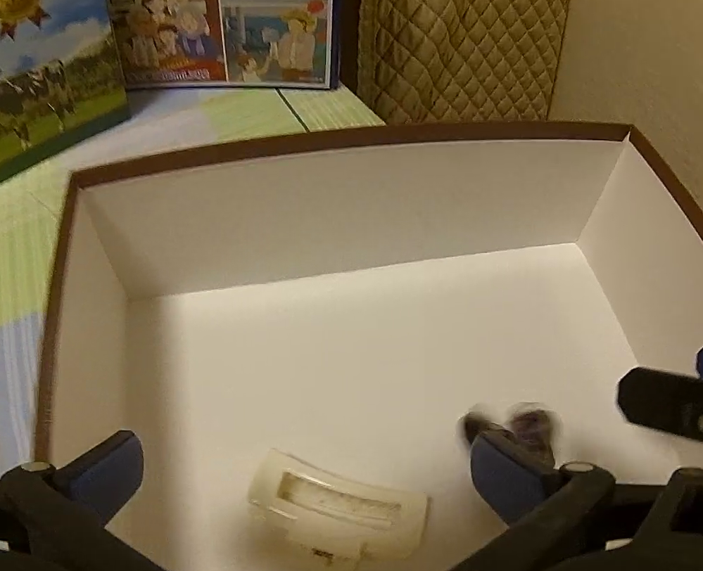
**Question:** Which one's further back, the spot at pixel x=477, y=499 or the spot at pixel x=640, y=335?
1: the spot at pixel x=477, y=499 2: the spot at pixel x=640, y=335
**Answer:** 2

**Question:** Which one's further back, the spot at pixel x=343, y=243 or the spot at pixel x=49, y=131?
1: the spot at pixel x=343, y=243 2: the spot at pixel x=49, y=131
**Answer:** 2

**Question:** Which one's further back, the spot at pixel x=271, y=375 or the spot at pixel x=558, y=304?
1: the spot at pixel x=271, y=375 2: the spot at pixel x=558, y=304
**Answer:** 2

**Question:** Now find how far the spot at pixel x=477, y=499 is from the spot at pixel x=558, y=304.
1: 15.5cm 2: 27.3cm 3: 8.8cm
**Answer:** 1

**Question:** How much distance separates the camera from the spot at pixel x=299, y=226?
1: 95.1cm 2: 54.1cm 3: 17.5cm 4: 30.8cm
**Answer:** 4

